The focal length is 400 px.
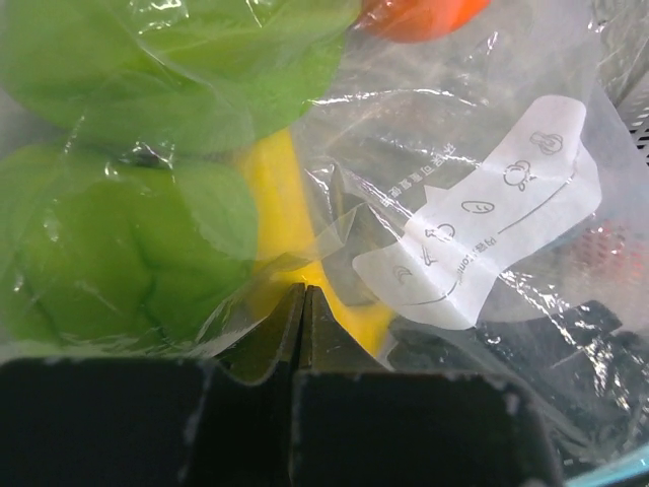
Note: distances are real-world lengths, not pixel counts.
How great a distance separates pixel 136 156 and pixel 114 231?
2.3 centimetres

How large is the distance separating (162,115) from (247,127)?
2.6cm

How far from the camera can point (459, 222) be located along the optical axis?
0.194 metres

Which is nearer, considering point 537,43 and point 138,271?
point 138,271

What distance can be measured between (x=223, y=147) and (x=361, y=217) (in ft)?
0.235

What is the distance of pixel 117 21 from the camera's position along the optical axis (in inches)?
4.10

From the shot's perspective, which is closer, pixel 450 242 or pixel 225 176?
pixel 225 176

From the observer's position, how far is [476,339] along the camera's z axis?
0.711 ft

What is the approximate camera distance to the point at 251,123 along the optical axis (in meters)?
0.129

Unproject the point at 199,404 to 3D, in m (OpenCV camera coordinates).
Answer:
(-0.011, 0.014, 0.034)

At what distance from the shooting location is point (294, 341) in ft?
0.304

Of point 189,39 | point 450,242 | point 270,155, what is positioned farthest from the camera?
point 450,242

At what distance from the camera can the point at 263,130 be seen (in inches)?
5.16

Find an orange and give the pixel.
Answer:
(416, 15)

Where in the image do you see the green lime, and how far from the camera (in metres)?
[113, 245], 0.112 metres

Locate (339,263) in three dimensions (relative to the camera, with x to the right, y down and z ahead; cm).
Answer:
(0.7, 0.8, 17.4)

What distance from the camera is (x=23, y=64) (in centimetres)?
10.1

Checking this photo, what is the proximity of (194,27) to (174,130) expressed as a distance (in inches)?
1.14

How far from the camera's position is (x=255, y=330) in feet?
0.319
